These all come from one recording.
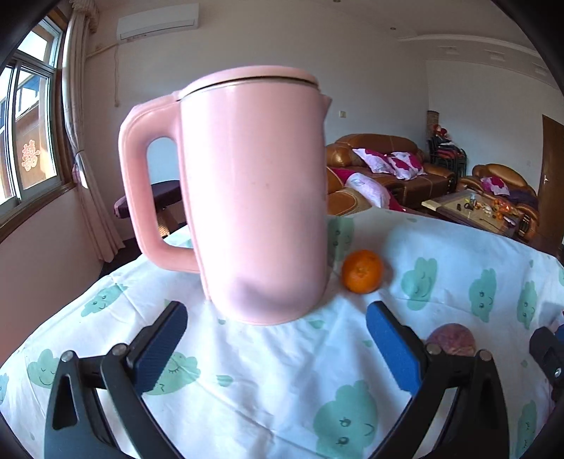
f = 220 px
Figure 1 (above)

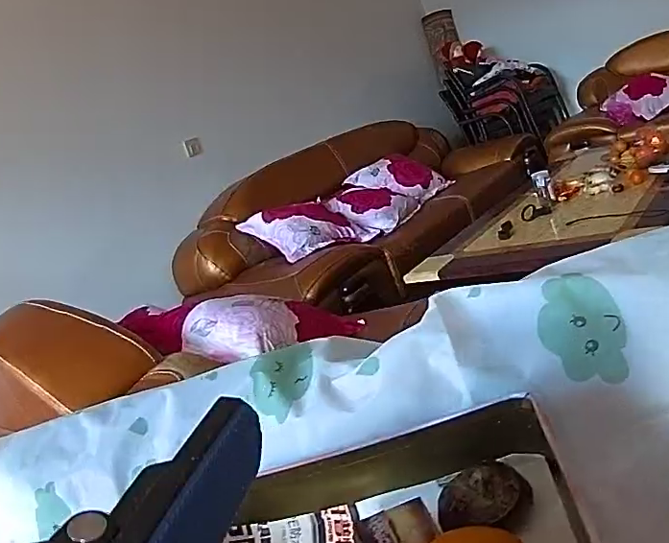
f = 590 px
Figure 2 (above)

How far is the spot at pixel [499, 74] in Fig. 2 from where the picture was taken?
About 389.5 cm.
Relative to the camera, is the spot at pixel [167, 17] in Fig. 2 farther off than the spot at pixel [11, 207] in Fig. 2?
Yes.
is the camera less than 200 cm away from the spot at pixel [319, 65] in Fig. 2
No.
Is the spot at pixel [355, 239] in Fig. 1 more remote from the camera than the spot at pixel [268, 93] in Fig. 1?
Yes.
